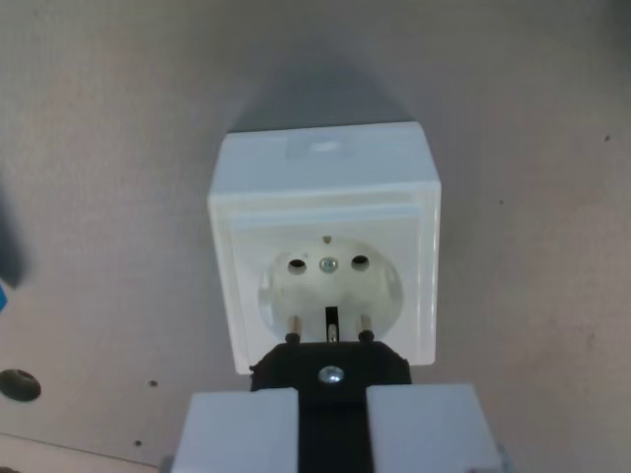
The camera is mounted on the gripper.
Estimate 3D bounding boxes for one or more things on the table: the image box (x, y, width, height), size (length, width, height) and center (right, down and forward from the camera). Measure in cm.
1. white power socket: [208, 122, 233, 251], [5.9, 5.8, 5.1], [0.4, 0.1, 18.4] cm

